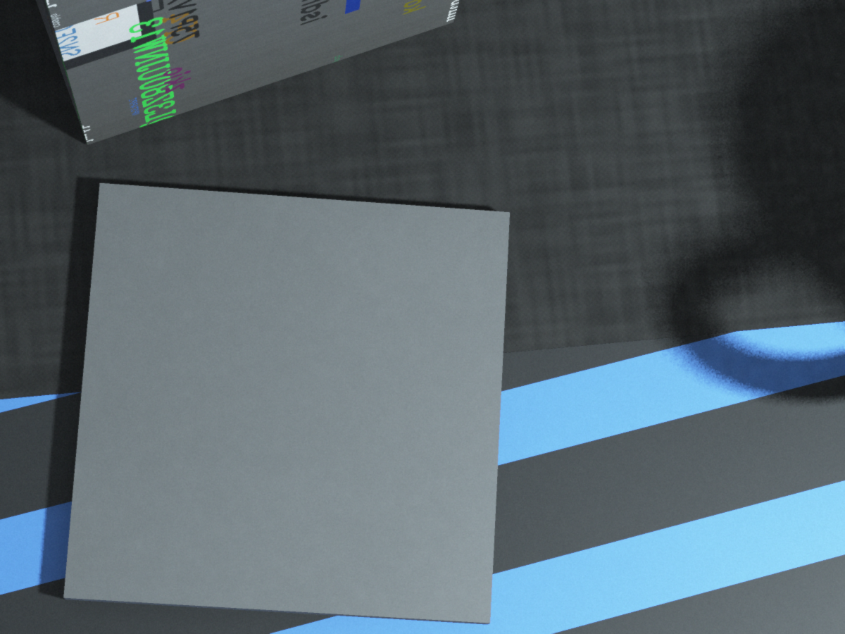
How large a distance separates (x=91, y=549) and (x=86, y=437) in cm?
2.6

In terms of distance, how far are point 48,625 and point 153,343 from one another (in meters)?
0.069

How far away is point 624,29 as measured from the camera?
1.748 feet

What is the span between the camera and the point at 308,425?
50.2 centimetres

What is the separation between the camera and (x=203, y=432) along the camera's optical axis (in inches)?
19.66

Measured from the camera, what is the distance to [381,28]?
512mm

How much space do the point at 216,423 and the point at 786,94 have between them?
0.536 feet

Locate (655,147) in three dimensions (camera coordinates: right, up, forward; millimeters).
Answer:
(57, 42, 528)

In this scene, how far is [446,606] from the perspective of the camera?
1.626 ft

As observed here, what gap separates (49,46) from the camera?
521 mm

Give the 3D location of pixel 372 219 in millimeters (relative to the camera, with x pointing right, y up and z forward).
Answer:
(-12, 23, 512)

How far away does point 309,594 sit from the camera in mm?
494

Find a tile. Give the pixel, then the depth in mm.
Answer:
(290, 406), 502 mm

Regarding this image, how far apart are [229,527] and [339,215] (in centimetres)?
7.9

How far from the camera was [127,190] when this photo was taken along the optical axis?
0.509 metres
